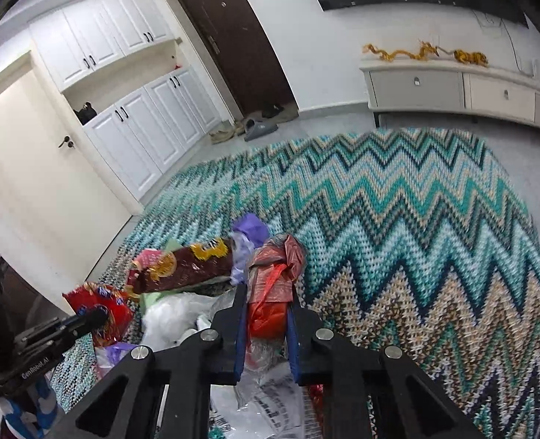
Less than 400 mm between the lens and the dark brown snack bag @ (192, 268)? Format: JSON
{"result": true}
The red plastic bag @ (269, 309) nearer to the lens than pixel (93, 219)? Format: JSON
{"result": true}
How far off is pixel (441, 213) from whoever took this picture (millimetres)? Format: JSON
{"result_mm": 157}
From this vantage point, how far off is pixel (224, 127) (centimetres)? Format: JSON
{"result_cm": 237}
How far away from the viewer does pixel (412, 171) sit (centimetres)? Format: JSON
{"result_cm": 21}
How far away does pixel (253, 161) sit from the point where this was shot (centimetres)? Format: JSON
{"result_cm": 36}
